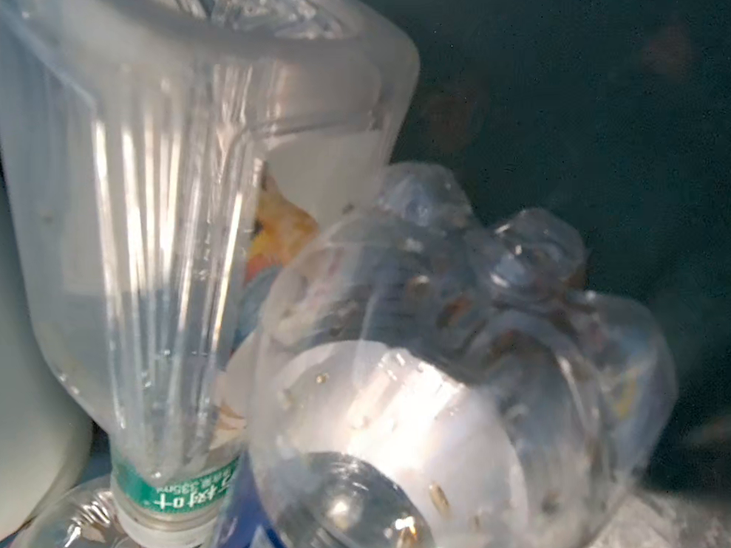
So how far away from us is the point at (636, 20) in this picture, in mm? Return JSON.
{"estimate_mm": 82}
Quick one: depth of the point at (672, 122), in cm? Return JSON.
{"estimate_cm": 8.2}
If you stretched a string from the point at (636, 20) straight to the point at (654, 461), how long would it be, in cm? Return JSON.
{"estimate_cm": 7.7}
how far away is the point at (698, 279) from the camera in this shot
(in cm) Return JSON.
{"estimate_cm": 8.4}
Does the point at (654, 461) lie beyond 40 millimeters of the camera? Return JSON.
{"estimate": true}
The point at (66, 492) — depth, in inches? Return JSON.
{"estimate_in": 8.9}
